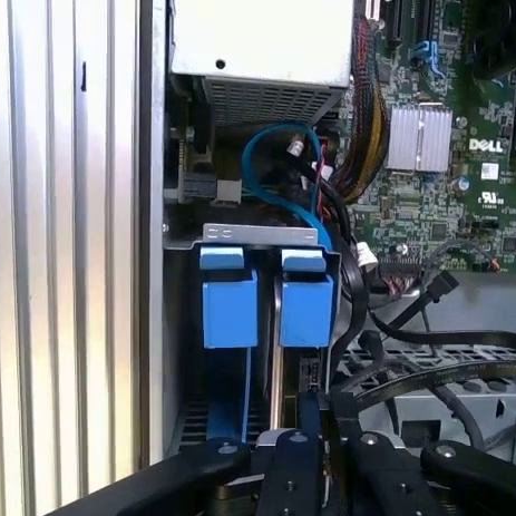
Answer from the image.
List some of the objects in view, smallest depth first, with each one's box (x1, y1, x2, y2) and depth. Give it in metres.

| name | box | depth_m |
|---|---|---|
| black flat cable | [325, 235, 369, 386] | 0.211 |
| blue cable | [242, 123, 332, 251] | 0.224 |
| blue cable | [411, 41, 446, 79] | 0.286 |
| silver heat sink | [387, 106, 452, 173] | 0.299 |

